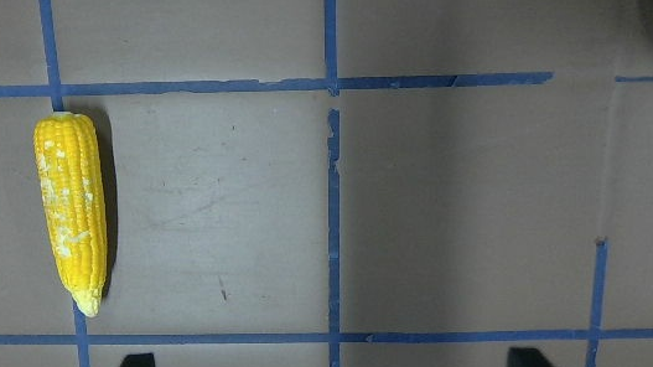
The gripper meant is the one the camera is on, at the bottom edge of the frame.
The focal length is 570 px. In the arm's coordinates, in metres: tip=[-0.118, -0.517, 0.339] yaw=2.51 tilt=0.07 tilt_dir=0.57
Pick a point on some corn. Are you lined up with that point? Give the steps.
Corn: pixel (72, 211)
Where the gripper would land: (308, 155)
Error right in the image: about -0.191 m
Error up in the image: about -0.035 m
Image right, in the arm's axes = (cos(yaw), sin(yaw)) = (cos(2.51), sin(2.51)) = (-0.807, 0.590)
Image up, in the arm's axes = (-sin(yaw), cos(yaw)) = (-0.590, -0.807)
Move = error right * image right + error up * image up = -0.191 * (-0.807, 0.590) + (-0.035) * (-0.590, -0.807) = (0.175, -0.084) m
Goal = tip + move = (-0.118, -0.517) + (0.175, -0.084) = (0.057, -0.601) m
Distance to move = sqrt(0.175^2 + (-0.084)^2) = 0.194 m
Lined up (within 0.02 m)? 0.194 >= 0.02, so no
